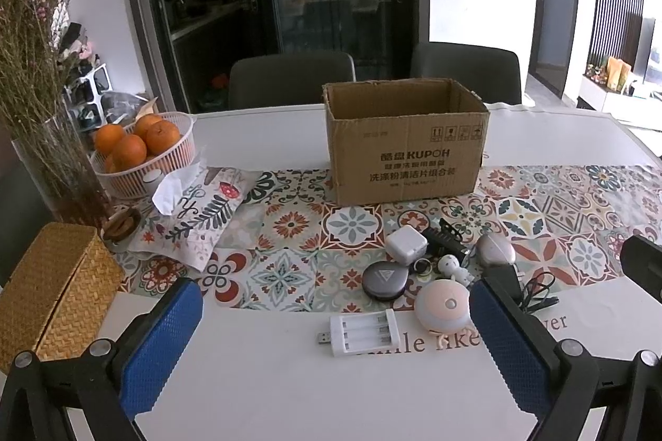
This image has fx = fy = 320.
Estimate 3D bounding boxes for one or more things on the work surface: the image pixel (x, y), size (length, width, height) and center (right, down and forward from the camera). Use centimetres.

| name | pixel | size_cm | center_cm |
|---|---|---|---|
| white battery charger | [348, 334] | [8.5, 4.9, 1.7] | [3.0, 12.8, 35.0] |

